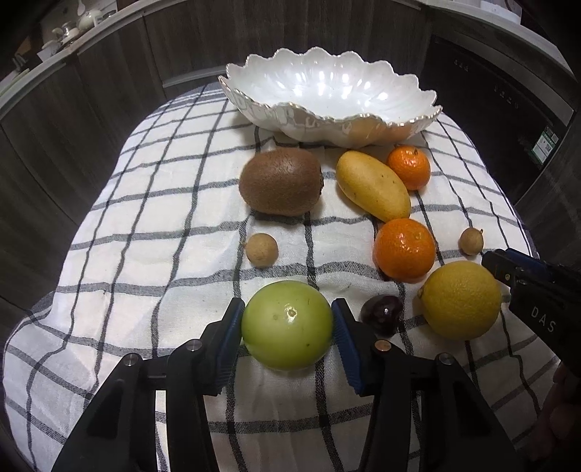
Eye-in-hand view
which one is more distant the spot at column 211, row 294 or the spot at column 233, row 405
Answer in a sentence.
Between the spot at column 211, row 294 and the spot at column 233, row 405, the one lying at greater depth is the spot at column 211, row 294.
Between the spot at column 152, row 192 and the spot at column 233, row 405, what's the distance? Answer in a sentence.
Taking depth into account, the spot at column 152, row 192 and the spot at column 233, row 405 are 21.2 cm apart.
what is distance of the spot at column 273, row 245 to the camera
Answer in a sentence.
The photo places the spot at column 273, row 245 at a depth of 15.3 cm.
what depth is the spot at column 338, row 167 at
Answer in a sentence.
Relative to the camera, the spot at column 338, row 167 sits at a depth of 17.7 cm.
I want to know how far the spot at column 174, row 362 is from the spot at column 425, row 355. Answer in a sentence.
The estimated distance from the spot at column 425, row 355 to the spot at column 174, row 362 is 15.4 cm.
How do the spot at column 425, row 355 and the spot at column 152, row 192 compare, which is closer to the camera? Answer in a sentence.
Measured from the camera, the closer of the spot at column 425, row 355 and the spot at column 152, row 192 is the spot at column 425, row 355.
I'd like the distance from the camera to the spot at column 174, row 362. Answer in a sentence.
The distance between the lens and the spot at column 174, row 362 is 6.2 cm.
